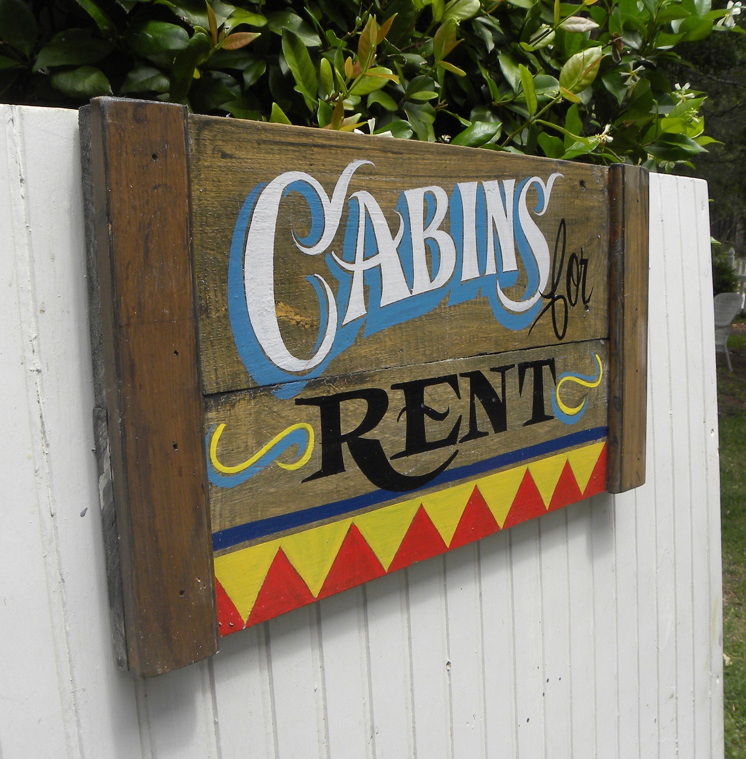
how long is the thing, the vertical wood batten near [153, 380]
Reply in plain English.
At full length, the vertical wood batten near [153, 380] measures close to 48.8 cm.
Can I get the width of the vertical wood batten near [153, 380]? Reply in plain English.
The vertical wood batten near [153, 380] is approximately 7.9 cm in width.
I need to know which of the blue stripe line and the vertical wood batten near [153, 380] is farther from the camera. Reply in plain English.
In terms of distance to the camera, between the blue stripe line and the vertical wood batten near [153, 380] the larger belongs to the blue stripe line.
